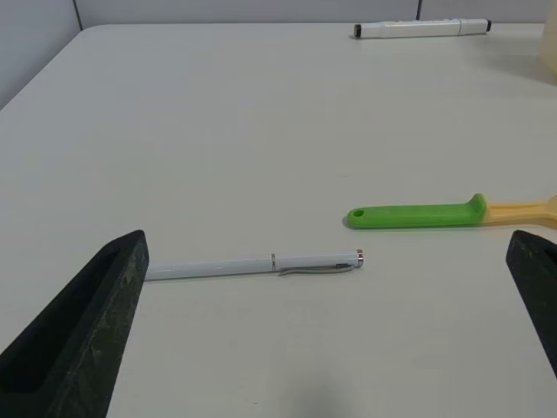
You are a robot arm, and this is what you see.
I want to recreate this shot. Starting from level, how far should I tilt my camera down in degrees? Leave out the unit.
36
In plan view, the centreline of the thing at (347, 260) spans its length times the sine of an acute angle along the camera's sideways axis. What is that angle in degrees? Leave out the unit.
88
